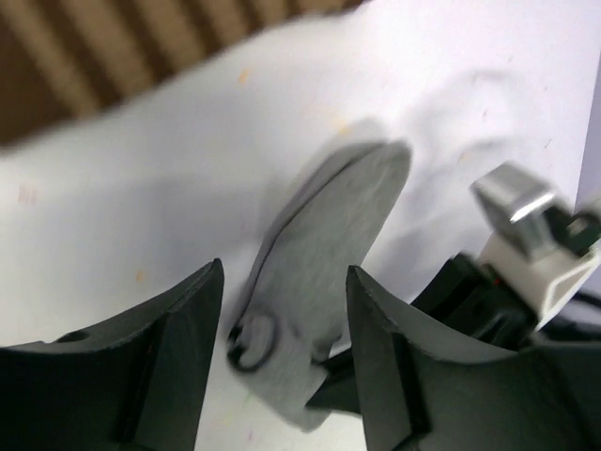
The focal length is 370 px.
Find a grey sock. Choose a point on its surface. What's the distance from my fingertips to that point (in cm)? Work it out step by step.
Where the fingertips would meet: pixel (284, 271), depth ~ 14.9 cm
Grey sock: pixel (288, 328), depth ~ 22.0 cm
Forward = object depth - fingertip depth = 22.0 - 14.9 = 7.1 cm
Right of the fingertips ~ 0.0 cm
Down from the fingertips ~ 4.2 cm
Straight-line distance = sqrt(forward**2 + right**2 + down**2) = sqrt(7.1**2 + 0.0**2 + 4.2**2) = 8.2 cm
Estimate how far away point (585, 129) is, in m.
0.47
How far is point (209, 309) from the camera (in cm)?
12.5
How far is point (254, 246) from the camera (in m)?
0.21
